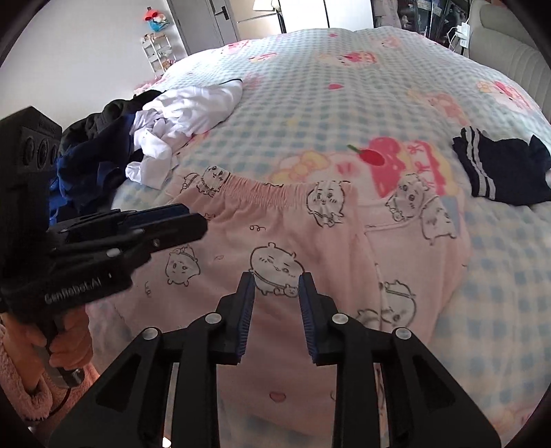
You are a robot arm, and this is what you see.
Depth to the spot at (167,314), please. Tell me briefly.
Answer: 14 centimetres.
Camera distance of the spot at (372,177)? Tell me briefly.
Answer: Somewhere near 20 centimetres.
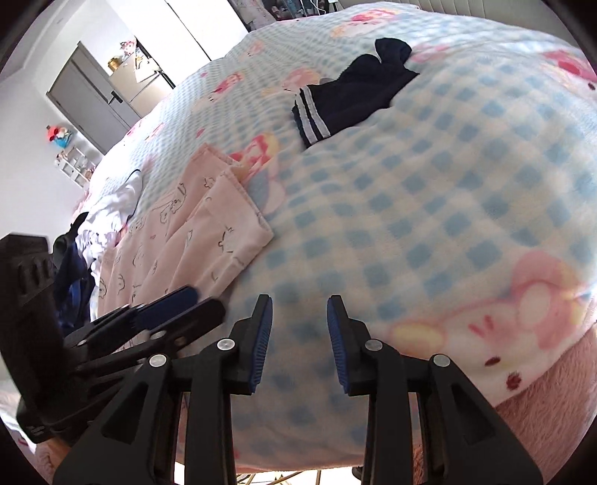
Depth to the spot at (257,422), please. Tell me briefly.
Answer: 13 centimetres.
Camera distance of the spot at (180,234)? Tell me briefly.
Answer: Somewhere near 25 centimetres.
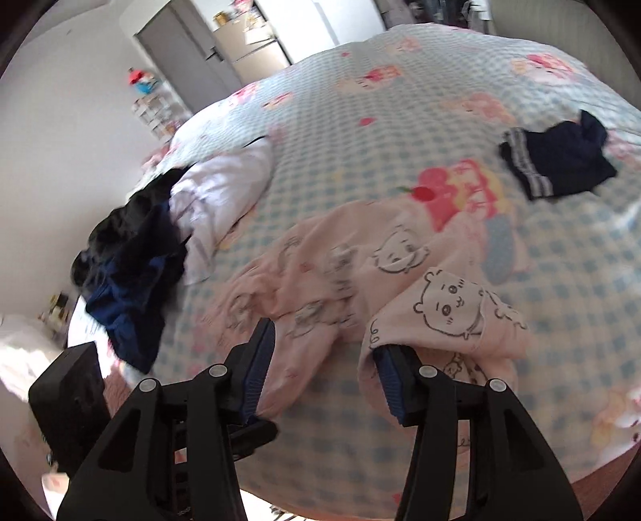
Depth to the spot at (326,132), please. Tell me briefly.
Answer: 44 centimetres.
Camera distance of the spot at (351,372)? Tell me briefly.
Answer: Somewhere near 18 centimetres.
